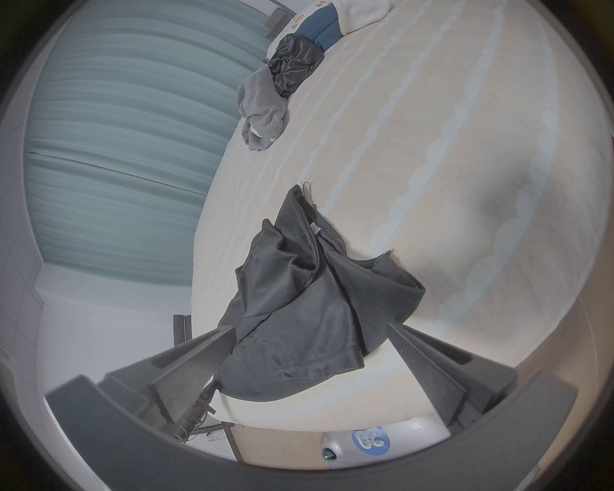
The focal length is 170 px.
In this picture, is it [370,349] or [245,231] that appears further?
[245,231]

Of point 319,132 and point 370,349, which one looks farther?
point 319,132

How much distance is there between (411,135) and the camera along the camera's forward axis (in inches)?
4.66

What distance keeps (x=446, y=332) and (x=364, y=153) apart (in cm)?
17.4

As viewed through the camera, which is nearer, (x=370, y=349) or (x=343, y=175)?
(x=370, y=349)

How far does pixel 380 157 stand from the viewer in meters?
0.14

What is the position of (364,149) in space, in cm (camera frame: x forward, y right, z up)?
(15.7, 6.1, 10.3)

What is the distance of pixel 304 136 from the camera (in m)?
0.25

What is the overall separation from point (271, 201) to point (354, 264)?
8.17 inches

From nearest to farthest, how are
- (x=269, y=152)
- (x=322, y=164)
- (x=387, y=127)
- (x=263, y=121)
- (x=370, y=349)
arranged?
(x=370, y=349)
(x=387, y=127)
(x=322, y=164)
(x=263, y=121)
(x=269, y=152)

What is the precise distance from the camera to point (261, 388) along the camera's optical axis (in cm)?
20.4

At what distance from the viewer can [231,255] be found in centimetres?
41.6

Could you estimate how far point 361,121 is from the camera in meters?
0.16

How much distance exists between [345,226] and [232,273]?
1.059 ft

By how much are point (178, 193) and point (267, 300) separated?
1.78 metres

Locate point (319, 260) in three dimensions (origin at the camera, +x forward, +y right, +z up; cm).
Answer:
(15.9, 1.2, -1.5)

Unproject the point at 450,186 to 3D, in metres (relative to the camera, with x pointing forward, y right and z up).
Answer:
(0.092, 0.103, 0.042)

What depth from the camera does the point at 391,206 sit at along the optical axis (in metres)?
0.13

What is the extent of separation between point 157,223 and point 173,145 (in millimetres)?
890

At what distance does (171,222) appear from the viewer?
1516 millimetres

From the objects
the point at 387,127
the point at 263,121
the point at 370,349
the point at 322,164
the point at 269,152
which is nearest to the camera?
the point at 370,349

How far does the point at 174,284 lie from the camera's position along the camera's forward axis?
2.15 m

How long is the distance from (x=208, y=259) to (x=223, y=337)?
2.346 feet
